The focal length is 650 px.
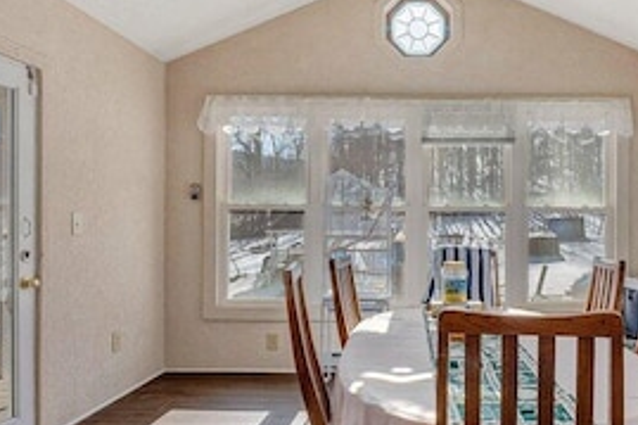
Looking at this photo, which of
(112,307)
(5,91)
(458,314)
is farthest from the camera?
(112,307)

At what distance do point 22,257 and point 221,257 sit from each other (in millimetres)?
1717

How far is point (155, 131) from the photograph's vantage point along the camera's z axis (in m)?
5.00

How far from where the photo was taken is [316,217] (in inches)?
196

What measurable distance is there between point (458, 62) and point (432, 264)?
4.99ft

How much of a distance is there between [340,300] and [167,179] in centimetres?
263

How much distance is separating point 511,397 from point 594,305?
6.63 feet

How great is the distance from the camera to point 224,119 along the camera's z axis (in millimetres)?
4991

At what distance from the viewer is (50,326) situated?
148 inches

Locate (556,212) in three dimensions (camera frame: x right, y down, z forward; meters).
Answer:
(1.82, 0.00, 4.69)

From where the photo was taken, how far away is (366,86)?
16.1 ft

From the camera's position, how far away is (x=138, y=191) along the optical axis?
4.74 m

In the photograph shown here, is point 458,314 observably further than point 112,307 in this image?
No

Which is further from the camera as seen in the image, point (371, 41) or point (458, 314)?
point (371, 41)

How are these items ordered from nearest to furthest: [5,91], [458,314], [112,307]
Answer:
[458,314], [5,91], [112,307]

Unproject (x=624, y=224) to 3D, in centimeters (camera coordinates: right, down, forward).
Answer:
(231, 9, 455)

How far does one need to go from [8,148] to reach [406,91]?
2.61 metres

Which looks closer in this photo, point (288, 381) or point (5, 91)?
point (5, 91)

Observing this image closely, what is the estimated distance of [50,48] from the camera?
3.75 m

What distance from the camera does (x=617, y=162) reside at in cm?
459

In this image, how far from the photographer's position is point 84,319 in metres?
4.06

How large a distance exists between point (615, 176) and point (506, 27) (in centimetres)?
139

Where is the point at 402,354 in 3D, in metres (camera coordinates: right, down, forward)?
(0.29, 0.48, 2.14)
